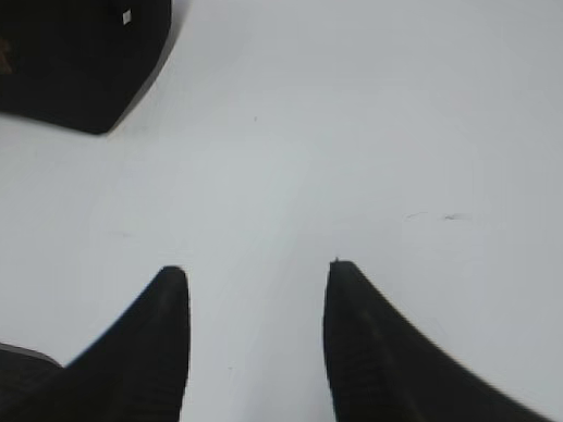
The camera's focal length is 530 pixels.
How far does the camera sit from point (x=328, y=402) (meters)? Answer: approximately 0.319 m
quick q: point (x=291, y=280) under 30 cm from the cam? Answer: no
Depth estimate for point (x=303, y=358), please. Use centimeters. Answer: approximately 33.3 cm
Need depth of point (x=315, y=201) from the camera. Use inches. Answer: approximately 15.5 in
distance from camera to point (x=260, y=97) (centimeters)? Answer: approximately 44.9 cm
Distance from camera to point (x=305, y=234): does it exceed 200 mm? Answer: yes
